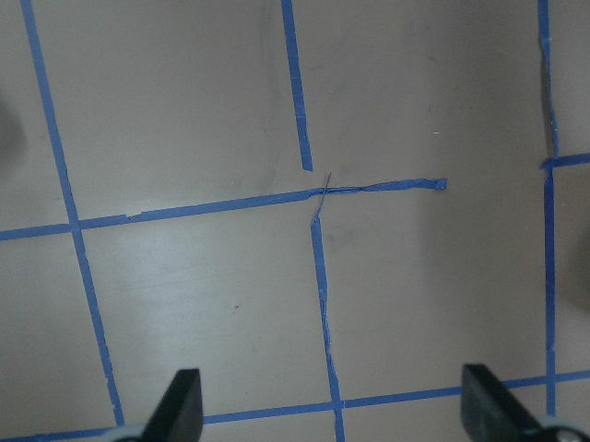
1. How far is the surface at (x=53, y=226) from where the picture was taken? No need to be exact.
About 0.44 m
2. How far is the surface at (x=263, y=122) located from the surface at (x=53, y=226)? No need to be exact.
About 0.24 m
3. From the surface at (x=129, y=374), how far is the surface at (x=119, y=361)? No need to be exact.
About 0.02 m
4. What's the distance to the surface at (x=263, y=122) from the camera position? No need to be exact.
About 0.42 m
5. Please tell me the depth of the surface at (x=119, y=361) as seen from the camera. No need to be exact.
About 0.47 m
